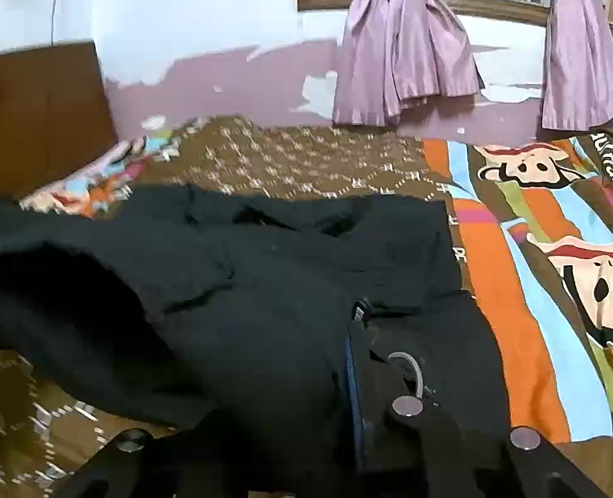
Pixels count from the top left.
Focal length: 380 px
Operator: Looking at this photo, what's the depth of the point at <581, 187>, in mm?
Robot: 829 millimetres
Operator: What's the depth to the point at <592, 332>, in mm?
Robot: 421 millimetres
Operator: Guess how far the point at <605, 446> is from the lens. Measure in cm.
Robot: 22.4 centimetres
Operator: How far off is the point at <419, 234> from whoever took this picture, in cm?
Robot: 48.5 centimetres
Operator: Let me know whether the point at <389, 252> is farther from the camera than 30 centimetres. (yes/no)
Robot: Yes
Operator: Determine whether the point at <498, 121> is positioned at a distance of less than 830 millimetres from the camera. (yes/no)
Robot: No
